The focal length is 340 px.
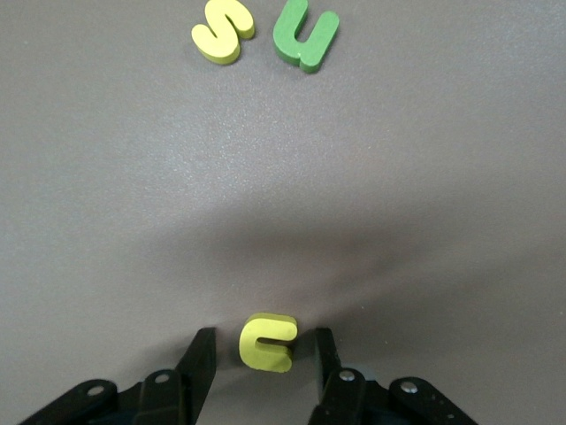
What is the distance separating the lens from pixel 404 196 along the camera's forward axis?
0.151 m

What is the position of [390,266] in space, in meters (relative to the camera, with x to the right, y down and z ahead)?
(0.047, 0.022, 0.152)

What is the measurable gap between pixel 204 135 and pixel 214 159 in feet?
0.037

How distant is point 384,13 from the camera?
0.146m

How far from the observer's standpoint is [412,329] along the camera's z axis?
0.505ft

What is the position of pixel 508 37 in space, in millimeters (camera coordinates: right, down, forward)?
(97, -78, 148)

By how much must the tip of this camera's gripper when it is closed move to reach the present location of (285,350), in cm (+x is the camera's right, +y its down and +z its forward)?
(1.0, -0.4, -1.4)

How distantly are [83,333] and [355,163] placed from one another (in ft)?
0.467

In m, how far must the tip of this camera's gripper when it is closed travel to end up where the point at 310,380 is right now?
0.027

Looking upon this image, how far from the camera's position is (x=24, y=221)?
0.149 metres

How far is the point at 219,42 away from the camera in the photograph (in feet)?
0.457

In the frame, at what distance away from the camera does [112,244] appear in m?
0.150

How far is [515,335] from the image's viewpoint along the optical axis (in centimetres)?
15.5

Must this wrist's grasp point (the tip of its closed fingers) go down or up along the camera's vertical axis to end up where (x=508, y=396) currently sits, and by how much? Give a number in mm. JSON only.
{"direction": "down", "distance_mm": 21}

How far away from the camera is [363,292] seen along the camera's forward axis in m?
0.153

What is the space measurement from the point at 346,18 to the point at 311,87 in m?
0.033

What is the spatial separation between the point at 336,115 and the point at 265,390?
126 millimetres

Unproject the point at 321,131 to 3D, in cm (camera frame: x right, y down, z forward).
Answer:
(1.5, -3.7, 14.9)

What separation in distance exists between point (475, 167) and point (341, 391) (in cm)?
11.0

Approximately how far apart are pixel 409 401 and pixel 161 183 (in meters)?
0.124

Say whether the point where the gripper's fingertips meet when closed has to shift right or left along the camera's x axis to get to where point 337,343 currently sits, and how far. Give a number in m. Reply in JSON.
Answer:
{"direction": "right", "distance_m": 0.034}

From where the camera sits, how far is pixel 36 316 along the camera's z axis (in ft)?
0.497
